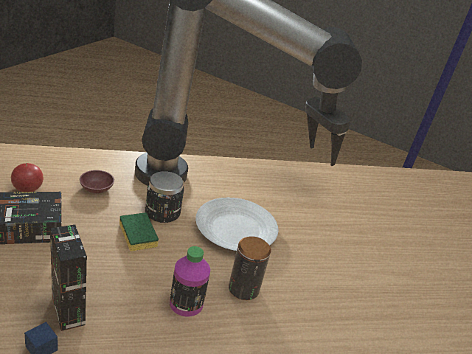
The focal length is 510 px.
Input: Can you tell if the can near <249, 268> is closer to the camera than the bowl near <96, 181>? Yes or no?
Output: Yes.
Input: Depth to the bottle near <189, 283>, please. Report lengths in feet.
Output: It's about 3.1 ft away.
Input: Does the camera see point <32, 51> at a greater distance than point <259, 278>? Yes or no?
Output: Yes.
Input: What's the spatial distance between the jar near <164, 197> and the can near <249, 268>, in feet?
Output: I'd say 0.9 ft.
Input: Can you measure the bottle near <189, 283> to the bowl near <96, 181>, in feet?
Output: 1.6 ft
Input: What is the Euclidean distance between point <5, 63> and point <34, 245>, in feet?
Output: Best guess: 10.3 ft.
Input: Kindly provide the distance between point <32, 51> and point <449, 12>. Report lengths in feet.
Output: Roughly 9.9 ft.
